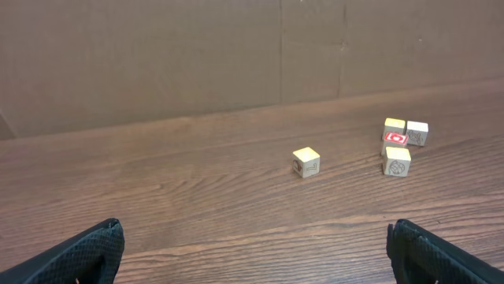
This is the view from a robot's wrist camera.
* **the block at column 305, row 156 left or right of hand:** right
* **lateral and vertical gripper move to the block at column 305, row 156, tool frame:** right by 7.7 cm, then down by 11.2 cm
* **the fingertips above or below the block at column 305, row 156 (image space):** below
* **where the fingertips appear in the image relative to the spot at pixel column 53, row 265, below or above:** above
